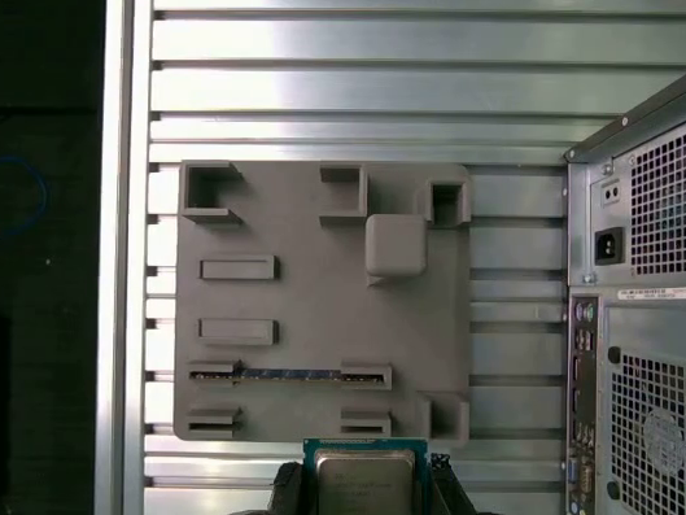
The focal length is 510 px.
Which one is farther, camera-wise: the cpu @ x=365, y=502 or the spot at x=22, y=107? The spot at x=22, y=107.
What is the direct line distance between the slatted bench @ x=311, y=70 and the spot at x=87, y=112? 107.2cm.
In terms of distance from the camera, does the spot at x=92, y=231 exceed the grey fixture plate @ x=311, y=302? Answer yes or no. Yes.
Distance between the grey fixture plate @ x=311, y=302 and the cpu @ x=365, y=502 please 23.5cm.
What depth would a depth sensor at the camera report for the slatted bench @ x=311, y=70? 40.1cm.
Which is more close to camera, the spot at x=387, y=514 or the spot at x=153, y=49? The spot at x=387, y=514.
Which object, the spot at x=250, y=77 or the spot at x=59, y=126, has more distance to the camera? The spot at x=59, y=126.
